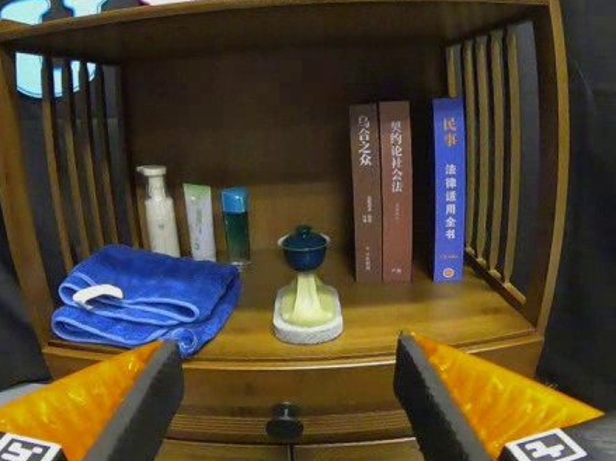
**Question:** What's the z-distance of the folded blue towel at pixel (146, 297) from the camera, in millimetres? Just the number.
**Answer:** 461

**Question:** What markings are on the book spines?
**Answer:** Chinese characters

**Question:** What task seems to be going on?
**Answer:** An open gripper faces the shelf, perhaps about to pick up or arrange something on it.

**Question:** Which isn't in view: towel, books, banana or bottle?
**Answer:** Banana

